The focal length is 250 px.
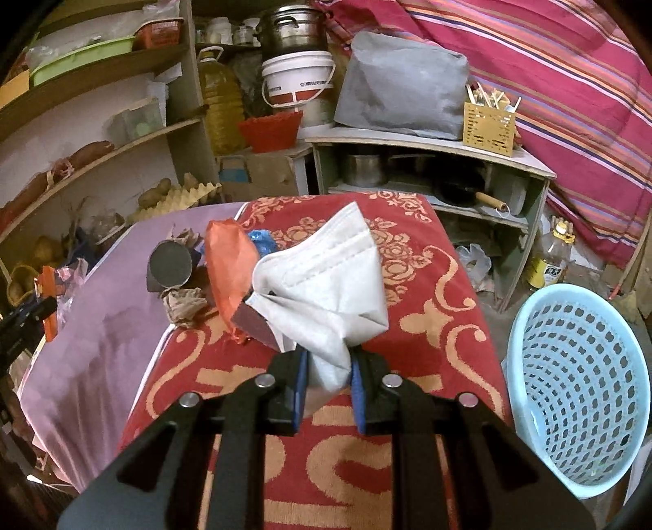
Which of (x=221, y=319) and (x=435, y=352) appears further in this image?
(x=221, y=319)

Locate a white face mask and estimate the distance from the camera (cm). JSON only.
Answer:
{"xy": [330, 278], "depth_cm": 12.0}

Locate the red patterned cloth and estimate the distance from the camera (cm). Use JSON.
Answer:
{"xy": [427, 326], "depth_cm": 21.7}

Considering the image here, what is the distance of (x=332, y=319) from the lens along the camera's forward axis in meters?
0.110

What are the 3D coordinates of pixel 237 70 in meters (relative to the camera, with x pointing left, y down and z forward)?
(0.399, -0.875, 0.806)

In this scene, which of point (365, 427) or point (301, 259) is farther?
point (301, 259)

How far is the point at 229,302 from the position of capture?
0.248 metres

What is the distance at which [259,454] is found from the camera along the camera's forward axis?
0.047 m

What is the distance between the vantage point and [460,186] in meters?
0.659

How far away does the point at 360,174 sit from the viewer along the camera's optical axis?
838 mm

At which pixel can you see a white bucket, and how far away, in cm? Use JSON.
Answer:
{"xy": [298, 80], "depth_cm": 75.5}

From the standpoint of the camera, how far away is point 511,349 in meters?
0.163

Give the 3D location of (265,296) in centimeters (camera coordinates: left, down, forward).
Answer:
(3.1, 1.5, 12.4)

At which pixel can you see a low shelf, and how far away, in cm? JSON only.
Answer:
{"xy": [427, 142], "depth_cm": 60.6}

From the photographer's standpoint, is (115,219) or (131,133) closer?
(131,133)

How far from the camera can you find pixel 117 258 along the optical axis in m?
0.396

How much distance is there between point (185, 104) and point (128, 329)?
811 millimetres

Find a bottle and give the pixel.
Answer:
(550, 260)

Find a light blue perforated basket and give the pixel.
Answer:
(579, 391)

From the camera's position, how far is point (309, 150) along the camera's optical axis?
0.751 metres

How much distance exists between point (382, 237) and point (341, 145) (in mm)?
626

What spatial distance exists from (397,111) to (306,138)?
0.304 meters

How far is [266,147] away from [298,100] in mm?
260
